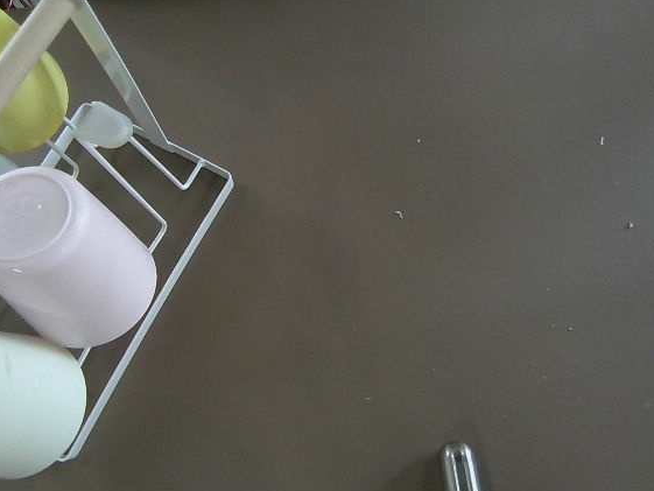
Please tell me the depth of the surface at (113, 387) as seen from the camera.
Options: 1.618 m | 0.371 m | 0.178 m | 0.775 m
0.371 m
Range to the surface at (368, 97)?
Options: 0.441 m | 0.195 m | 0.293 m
0.441 m
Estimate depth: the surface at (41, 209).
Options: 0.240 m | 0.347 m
0.240 m
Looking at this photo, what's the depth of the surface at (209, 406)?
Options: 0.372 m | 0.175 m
0.372 m
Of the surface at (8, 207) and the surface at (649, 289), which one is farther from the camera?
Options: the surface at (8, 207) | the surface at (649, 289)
the surface at (649, 289)
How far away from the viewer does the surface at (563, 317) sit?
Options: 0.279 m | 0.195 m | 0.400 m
0.400 m
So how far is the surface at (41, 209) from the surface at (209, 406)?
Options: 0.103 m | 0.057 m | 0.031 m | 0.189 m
0.189 m
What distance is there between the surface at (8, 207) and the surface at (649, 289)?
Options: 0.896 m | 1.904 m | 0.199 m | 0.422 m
0.422 m
